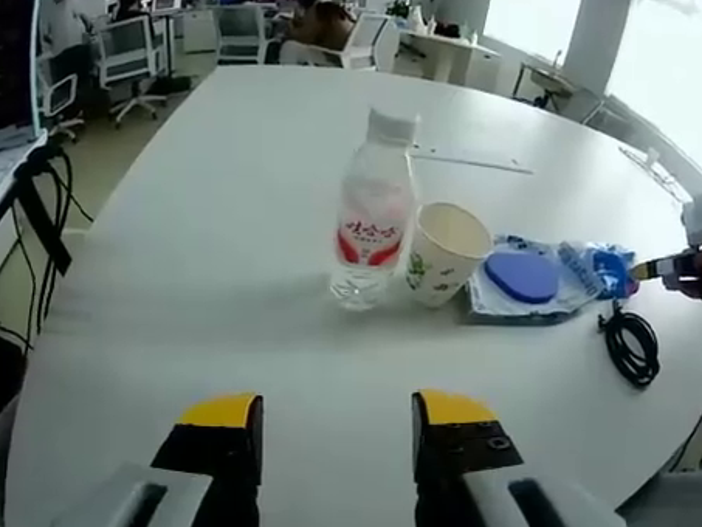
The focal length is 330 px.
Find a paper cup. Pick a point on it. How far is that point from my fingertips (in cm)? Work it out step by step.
Where the fingertips would meet: at (332, 378), depth ≈ 12.4 cm
Paper cup: at (440, 262), depth ≈ 25.6 cm
Ahead = object depth − fingertip depth = 25.6 − 12.4 = 13.2 cm
Right of the fingertips ≈ 8.5 cm
Down from the fingertips ≈ -4.3 cm
Distance = √(ahead² + right² + down²) = √(13.2² + 8.5² + (-4.3)²) = 16.3 cm
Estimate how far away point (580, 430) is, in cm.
20.9
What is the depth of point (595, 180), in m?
0.623
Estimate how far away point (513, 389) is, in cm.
24.2
